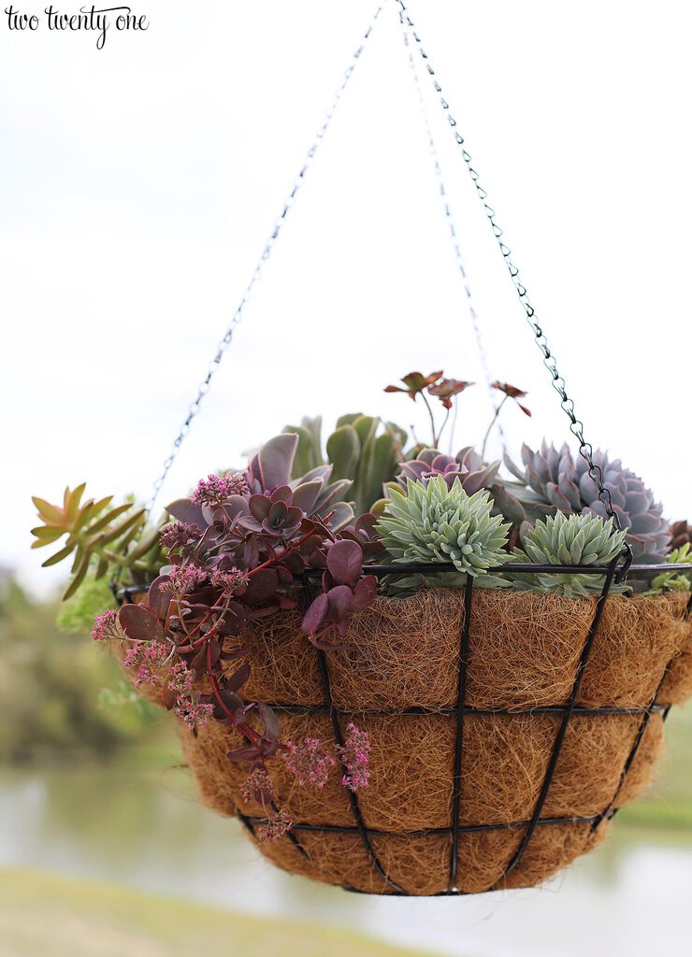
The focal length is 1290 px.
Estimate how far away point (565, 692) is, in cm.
78.1
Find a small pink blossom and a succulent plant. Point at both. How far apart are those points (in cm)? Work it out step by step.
Small pink blossom: at (355, 758), depth ≈ 73.9 cm
Succulent plant: at (266, 486), depth ≈ 77.7 cm
Gap across the image ≈ 16.4 cm
Depth gap = 77.7 - 73.9 = 3.8 cm
Distance = sqrt(gap across the image^2 + depth gap^2) = sqrt(16.4^2 + 3.8^2) = 16.8 cm
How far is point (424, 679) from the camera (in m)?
0.756
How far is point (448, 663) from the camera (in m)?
0.756
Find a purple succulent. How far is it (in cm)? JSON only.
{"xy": [450, 469], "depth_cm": 82.5}
